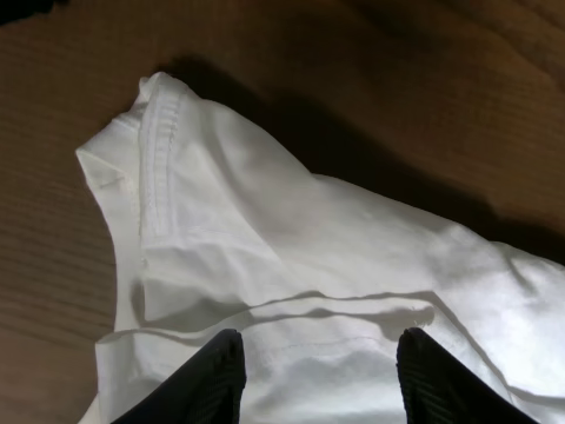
Q: From the wrist camera view, how far is the white fabric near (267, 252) from the fingertips in mm? Answer in a sentence.
A: Right now, the white fabric is 78 millimetres from the gripper tips.
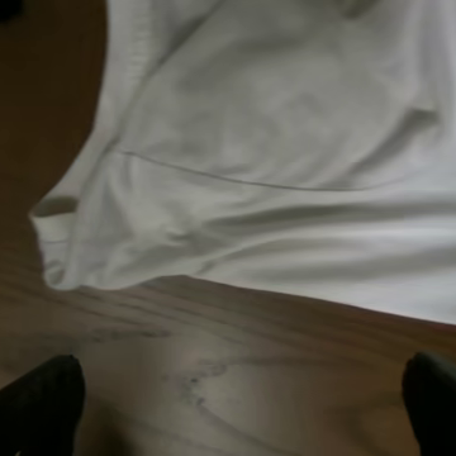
Q: From the wrist camera view, how far is the white fabric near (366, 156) from the fingertips in mm? Answer in a sentence.
A: Right now, the white fabric is 172 millimetres from the gripper tips.
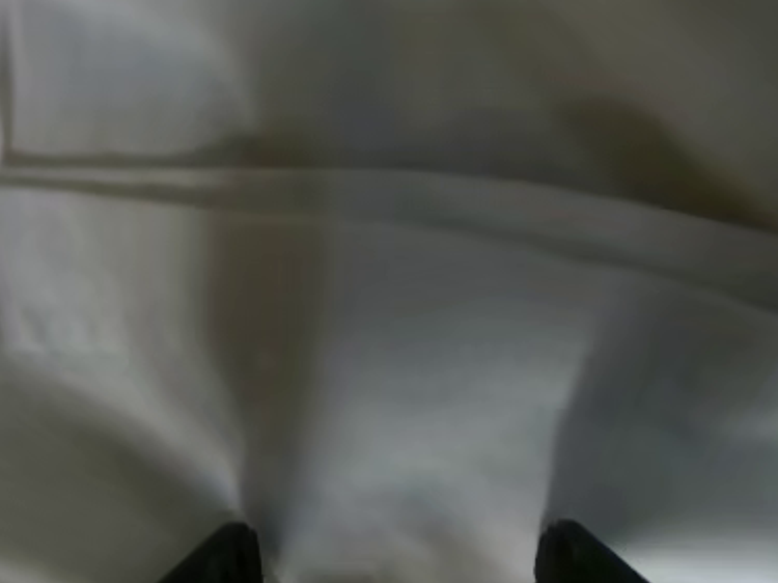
Q: From the wrist camera view, how far is the white fabric near (397, 362) from the fingertips in mm? Answer in a sentence.
A: Right now, the white fabric near (397, 362) is 29 millimetres from the gripper tips.
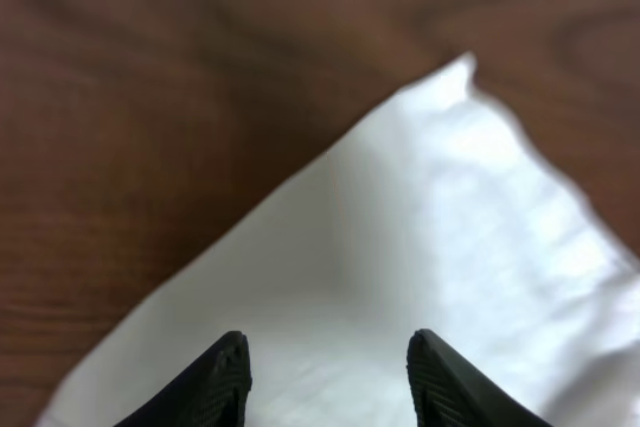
Q: From the wrist camera view, how far is the white fabric near (428, 231) from the fingertips in mm? Answer in a sentence.
A: Right now, the white fabric near (428, 231) is 92 millimetres from the gripper tips.
